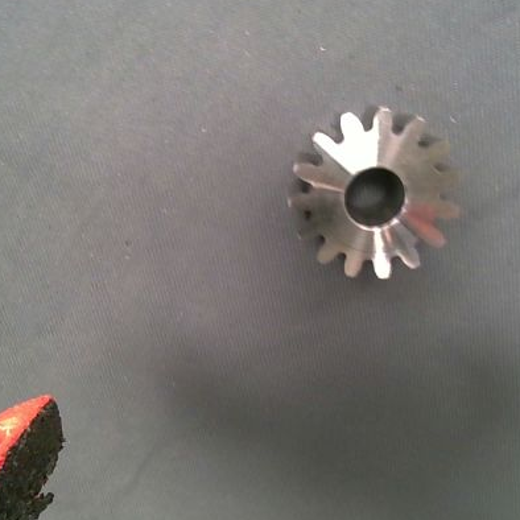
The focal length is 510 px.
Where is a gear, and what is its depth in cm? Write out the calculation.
Position in the image: (370, 198)
Endpoints: (347, 114), (399, 258)
Span in the image = sqrt((399 - 347)**2 + (258 - 114)**2) = 153 px
True span ~ 3.7 cm
Distance from the camera = focal length * true span / span in the image = 510 * 3.7 / 153 = 12.3 cm
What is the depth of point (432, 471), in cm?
17.8
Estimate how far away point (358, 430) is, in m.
0.174
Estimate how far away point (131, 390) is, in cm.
17.3
